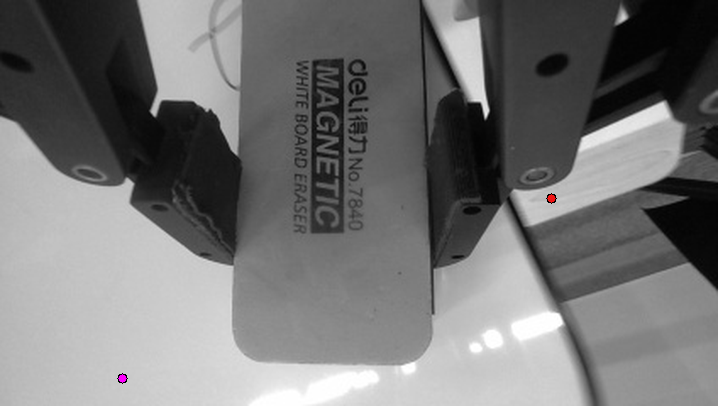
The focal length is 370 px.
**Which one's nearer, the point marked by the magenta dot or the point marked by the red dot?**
the point marked by the magenta dot

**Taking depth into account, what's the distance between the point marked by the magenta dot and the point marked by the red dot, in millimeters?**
391 mm

